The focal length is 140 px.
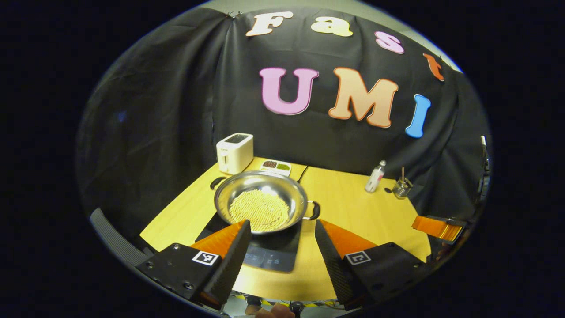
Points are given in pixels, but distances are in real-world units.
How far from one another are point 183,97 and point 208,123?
24.6 cm

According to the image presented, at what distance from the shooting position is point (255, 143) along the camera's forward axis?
0.789 metres

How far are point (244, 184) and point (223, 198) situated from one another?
0.098 meters

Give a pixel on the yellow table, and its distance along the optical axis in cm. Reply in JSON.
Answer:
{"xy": [353, 208], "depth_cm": 48.4}

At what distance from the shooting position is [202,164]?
0.791m

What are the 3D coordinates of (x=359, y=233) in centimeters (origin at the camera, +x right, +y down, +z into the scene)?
(26.4, 27.9, 36.9)

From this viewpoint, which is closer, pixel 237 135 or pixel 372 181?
pixel 372 181

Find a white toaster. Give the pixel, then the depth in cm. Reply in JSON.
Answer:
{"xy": [234, 153], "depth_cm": 56.6}

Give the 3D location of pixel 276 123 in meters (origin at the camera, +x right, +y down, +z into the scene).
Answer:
(-0.028, -0.218, 0.701)

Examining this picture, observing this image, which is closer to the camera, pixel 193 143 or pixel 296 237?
pixel 296 237

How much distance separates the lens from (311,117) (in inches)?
24.99

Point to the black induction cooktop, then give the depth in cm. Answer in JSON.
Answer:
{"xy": [276, 254], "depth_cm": 28.8}

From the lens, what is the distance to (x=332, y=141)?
26.45 inches

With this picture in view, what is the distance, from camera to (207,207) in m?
0.427

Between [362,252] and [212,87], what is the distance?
37.13 inches

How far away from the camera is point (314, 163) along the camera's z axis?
29.95 inches

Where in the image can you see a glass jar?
(402, 187)

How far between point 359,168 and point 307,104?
47.8 cm

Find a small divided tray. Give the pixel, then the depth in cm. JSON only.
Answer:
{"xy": [275, 167], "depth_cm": 71.8}

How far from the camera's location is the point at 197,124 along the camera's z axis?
0.679 meters

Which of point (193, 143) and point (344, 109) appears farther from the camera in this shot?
point (193, 143)

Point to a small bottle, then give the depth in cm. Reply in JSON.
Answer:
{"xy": [375, 177], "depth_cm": 52.7}

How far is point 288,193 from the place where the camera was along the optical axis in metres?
0.454
